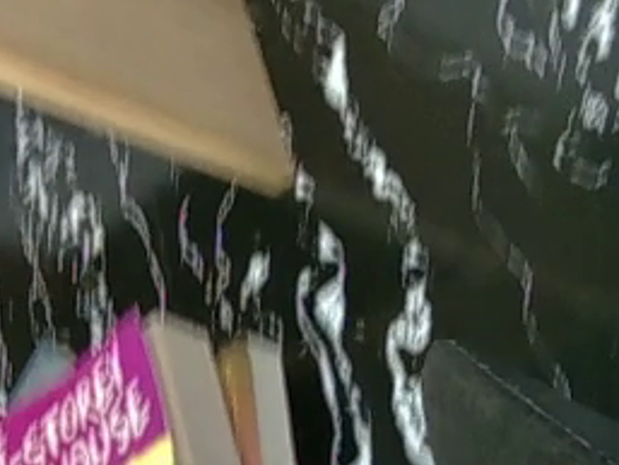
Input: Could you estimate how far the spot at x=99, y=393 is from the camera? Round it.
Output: About 14 inches
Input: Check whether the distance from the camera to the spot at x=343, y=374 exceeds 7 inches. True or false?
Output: True
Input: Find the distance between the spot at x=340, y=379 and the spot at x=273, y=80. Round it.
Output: About 6 inches
